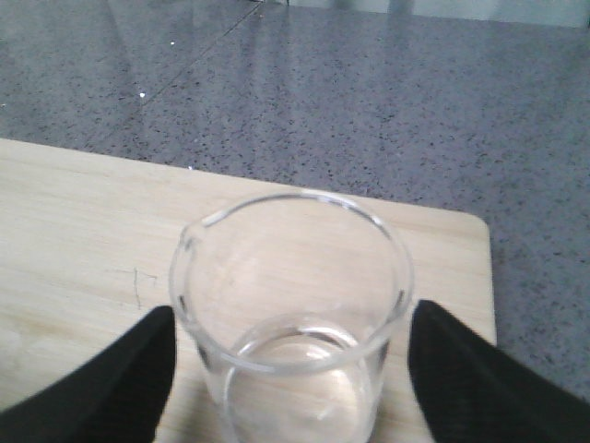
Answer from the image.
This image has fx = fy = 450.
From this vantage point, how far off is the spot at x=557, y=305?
18 cm
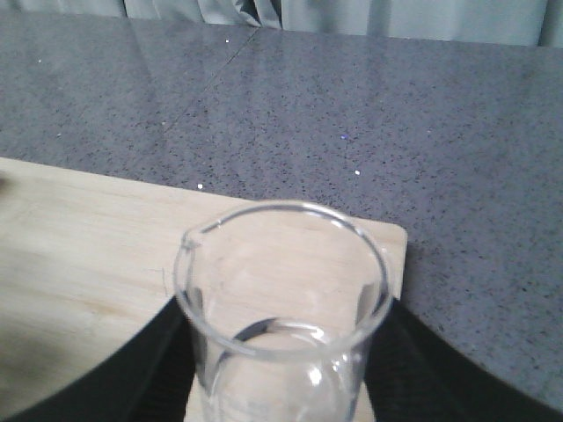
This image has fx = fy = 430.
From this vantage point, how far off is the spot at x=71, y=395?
7 cm
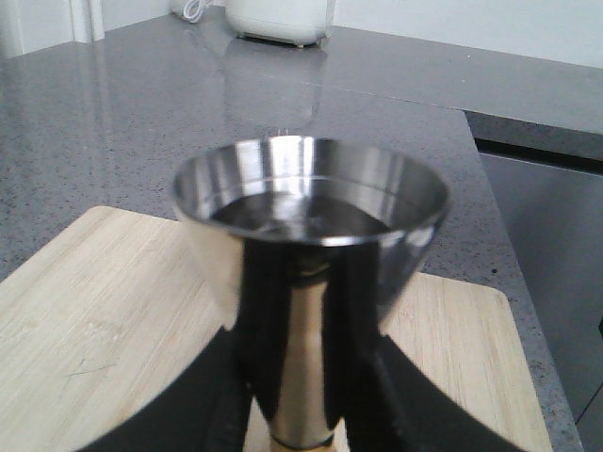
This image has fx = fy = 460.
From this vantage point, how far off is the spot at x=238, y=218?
9 cm
